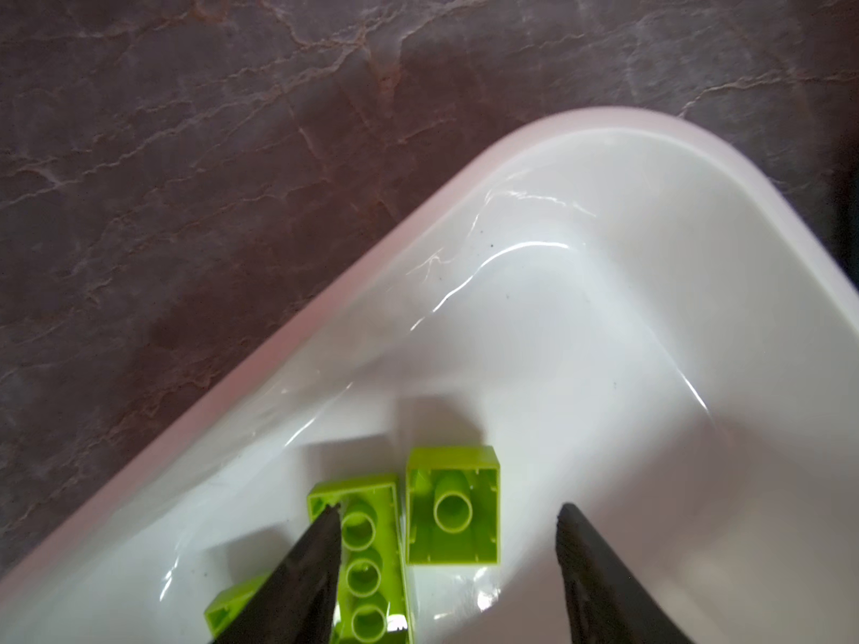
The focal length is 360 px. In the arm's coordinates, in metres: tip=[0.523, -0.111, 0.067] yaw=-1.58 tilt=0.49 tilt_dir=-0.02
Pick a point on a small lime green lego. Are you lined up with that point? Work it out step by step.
Small lime green lego: at (233, 595)
Where the gripper would land: (445, 482)
Offset right in the picture ≈ -0.077 m
Offset up in the picture ≈ -0.041 m
Picture right, in the arm's axes = (cos(yaw), sin(yaw)) = (cos(-1.58), sin(-1.58)) = (-0.009, -1.000)
Picture up, in the arm's axes = (-sin(yaw), cos(yaw)) = (1.000, -0.009)
Move = offset right × picture right + offset up × picture up = -0.077 × (-0.009, -1.000) + (-0.041) × (1.000, -0.009) = (-0.040, 0.077) m
Goal = tip + move = (0.523, -0.111) + (-0.040, 0.077) = (0.483, -0.034) m
Length of the move = √((-0.040)² + 0.077²) = 0.087 m
Lined up (within 0.02 m)? 0.087 ≥ 0.02, so no
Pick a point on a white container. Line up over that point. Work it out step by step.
White container: at (605, 314)
Where the gripper would land: (445, 482)
Offset right in the picture ≈ 0.065 m
Offset up in the picture ≈ 0.054 m
Picture right, in the arm's axes = (cos(yaw), sin(yaw)) = (cos(-1.58), sin(-1.58)) = (-0.009, -1.000)
Picture up, in the arm's axes = (-sin(yaw), cos(yaw)) = (1.000, -0.009)
Move = offset right × picture right + offset up × picture up = 0.065 × (-0.009, -1.000) + 0.054 × (1.000, -0.009) = (0.053, -0.065) m
Goal = tip + move = (0.523, -0.111) + (0.053, -0.065) = (0.576, -0.176) m
Length of the move = √(0.053² + (-0.065)²) = 0.084 m
Lined up to begin with (within 0.02 m)? 0.084 ≥ 0.02, so no
